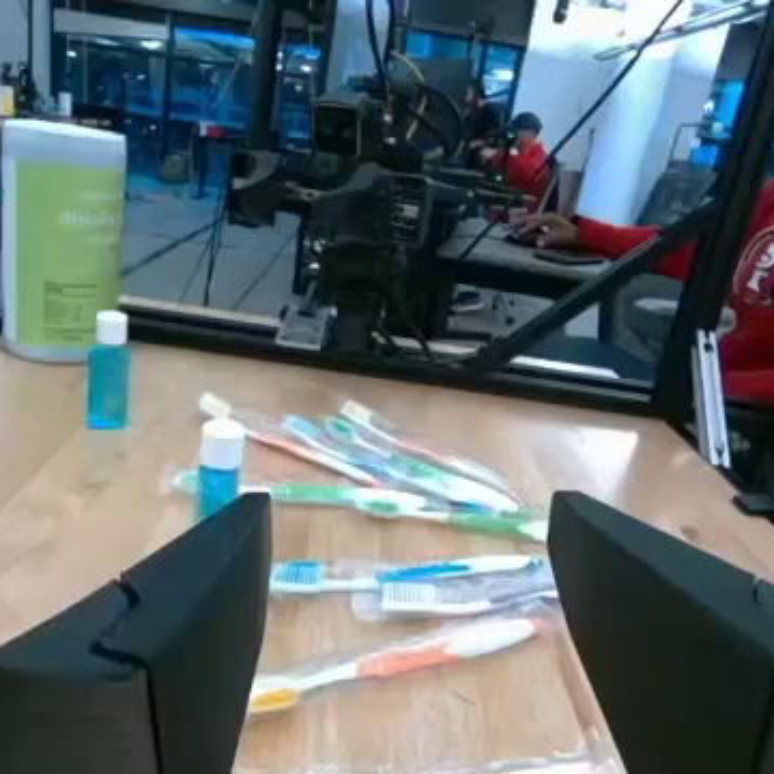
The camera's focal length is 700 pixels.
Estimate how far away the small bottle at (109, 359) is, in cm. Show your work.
Real size ≈ 9.4 cm
Edge pixels: (109, 310), (109, 428)
Size in the image = 428 - 310 = 118 px
Distance from the camera = focal length × real size / size in the image = 700 × 9.4 / 118 = 55.8 cm
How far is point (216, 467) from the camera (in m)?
0.37
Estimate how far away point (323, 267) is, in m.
0.73
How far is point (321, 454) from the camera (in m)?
0.56
